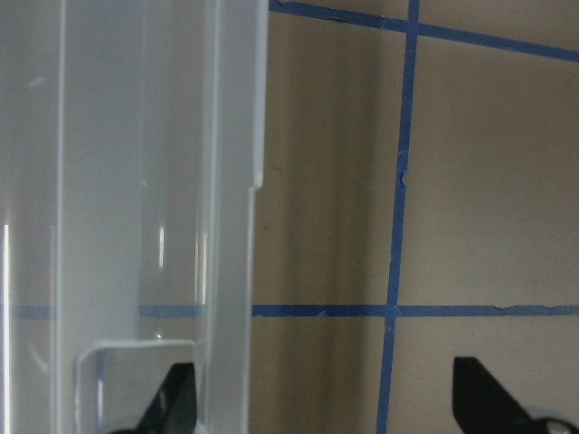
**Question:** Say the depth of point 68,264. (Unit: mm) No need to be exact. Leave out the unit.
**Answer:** 301

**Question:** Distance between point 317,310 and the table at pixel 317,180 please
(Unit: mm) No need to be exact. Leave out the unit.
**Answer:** 108

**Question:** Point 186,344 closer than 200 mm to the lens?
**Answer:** No

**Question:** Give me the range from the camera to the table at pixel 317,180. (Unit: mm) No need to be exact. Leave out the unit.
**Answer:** 339

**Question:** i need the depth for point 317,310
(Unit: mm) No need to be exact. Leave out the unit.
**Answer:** 346

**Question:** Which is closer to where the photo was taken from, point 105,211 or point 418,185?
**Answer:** point 105,211

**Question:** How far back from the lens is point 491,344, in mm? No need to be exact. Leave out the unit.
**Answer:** 386

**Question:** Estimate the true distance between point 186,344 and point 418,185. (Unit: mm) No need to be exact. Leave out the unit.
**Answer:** 230

